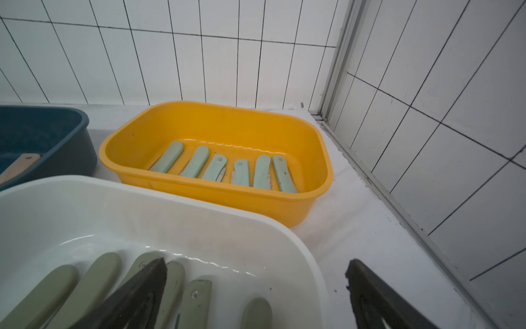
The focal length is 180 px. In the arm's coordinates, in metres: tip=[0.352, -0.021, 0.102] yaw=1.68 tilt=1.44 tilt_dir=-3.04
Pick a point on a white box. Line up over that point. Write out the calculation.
White box: pixel (114, 213)
Going straight down, the gripper lands at: (248, 323)
Offset right in the picture ≈ -0.126 m
Offset up in the picture ≈ 0.063 m
Picture right, in the arm's axes = (cos(yaw), sin(yaw)) = (cos(1.68), sin(1.68)) = (-0.109, 0.994)
Picture up, in the arm's axes = (-sin(yaw), cos(yaw)) = (-0.994, -0.109)
Move = offset right * picture right + offset up * picture up = -0.126 * (-0.109, 0.994) + 0.063 * (-0.994, -0.109) = (-0.049, -0.132) m
New position = tip + move = (0.352, -0.021) + (-0.049, -0.132) = (0.303, -0.153) m
Distance to move = sqrt((-0.049)^2 + (-0.132)^2) = 0.141 m
Lined up already (within 0.02 m)? 0.141 >= 0.02, so no
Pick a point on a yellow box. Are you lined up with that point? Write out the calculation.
Yellow box: pixel (228, 128)
Going straight down, the gripper lands at: (248, 323)
Offset right in the picture ≈ -0.045 m
Offset up in the picture ≈ 0.229 m
Picture right, in the arm's axes = (cos(yaw), sin(yaw)) = (cos(1.68), sin(1.68)) = (-0.109, 0.994)
Picture up, in the arm's axes = (-sin(yaw), cos(yaw)) = (-0.994, -0.109)
Move = offset right * picture right + offset up * picture up = -0.045 * (-0.109, 0.994) + 0.229 * (-0.994, -0.109) = (-0.223, -0.070) m
New position = tip + move = (0.352, -0.021) + (-0.223, -0.070) = (0.129, -0.091) m
Distance to move = sqrt((-0.223)^2 + (-0.070)^2) = 0.234 m
Lined up (within 0.02 m)? 0.234 >= 0.02, so no
